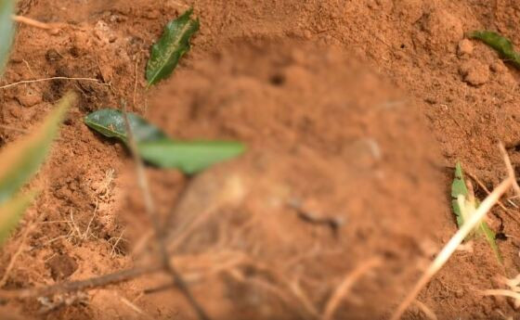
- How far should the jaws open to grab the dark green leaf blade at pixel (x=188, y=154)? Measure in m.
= 0.013
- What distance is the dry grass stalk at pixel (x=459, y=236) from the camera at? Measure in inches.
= 19.2
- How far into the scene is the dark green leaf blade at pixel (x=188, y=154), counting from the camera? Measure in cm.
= 40.2
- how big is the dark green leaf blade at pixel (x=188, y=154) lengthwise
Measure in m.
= 0.044
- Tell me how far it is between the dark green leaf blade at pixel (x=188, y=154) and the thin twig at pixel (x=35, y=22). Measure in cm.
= 20.9
